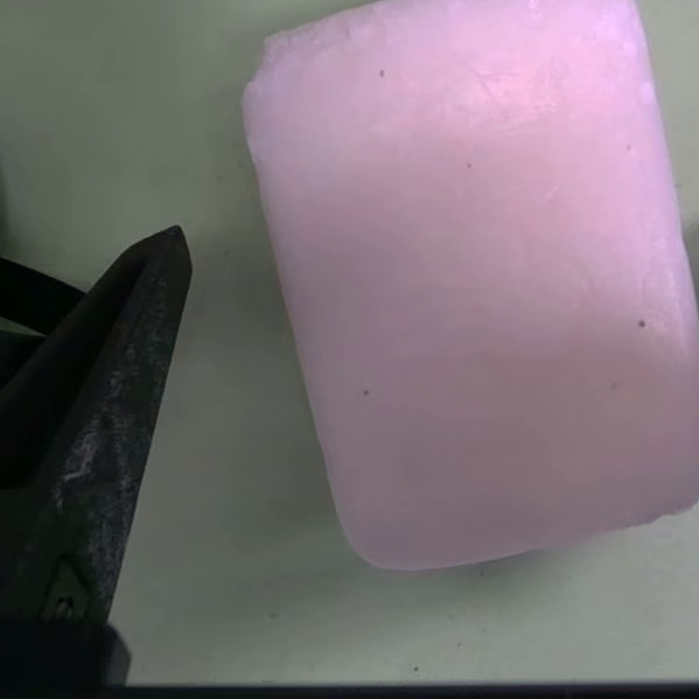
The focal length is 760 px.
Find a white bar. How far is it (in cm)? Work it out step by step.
Position in the image: (475, 261)
Edge pixels: (288, 315), (679, 224)
Span in the image = √((679 - 288)² + (315 - 224)²) = 401 px
Real span ≈ 5.8 cm
Distance from the camera = focal length · real span / span in the image = 760 · 5.8 / 401 = 11.0 cm
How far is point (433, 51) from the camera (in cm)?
10.5
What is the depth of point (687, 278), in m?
0.109
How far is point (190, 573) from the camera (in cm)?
14.3
